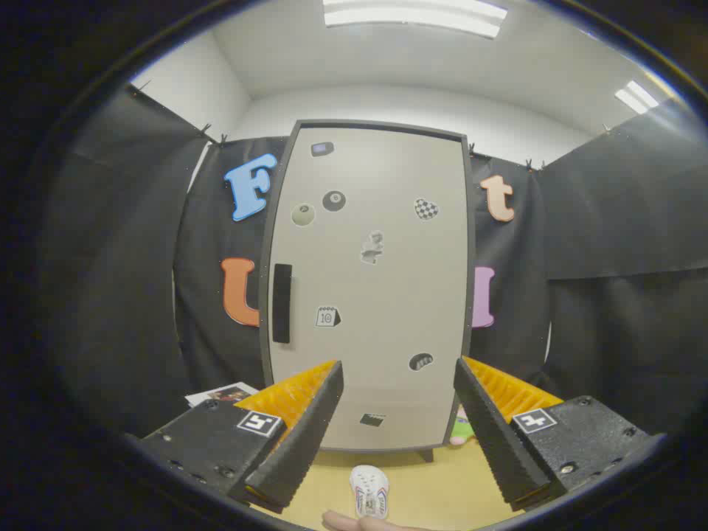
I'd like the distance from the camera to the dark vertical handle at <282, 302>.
Maybe 16.5 inches.
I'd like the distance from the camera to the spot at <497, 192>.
Maybe 40.3 inches.
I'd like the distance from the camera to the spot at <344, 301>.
Maybe 17.1 inches.
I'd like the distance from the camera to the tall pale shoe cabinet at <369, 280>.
Maybe 17.2 inches.
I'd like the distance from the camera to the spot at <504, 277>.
Maybe 40.4 inches.
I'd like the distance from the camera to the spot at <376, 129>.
Maybe 18.6 inches.
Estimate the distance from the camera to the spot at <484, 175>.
Roughly 41.2 inches.
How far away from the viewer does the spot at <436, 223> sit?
Looks like 17.5 inches.
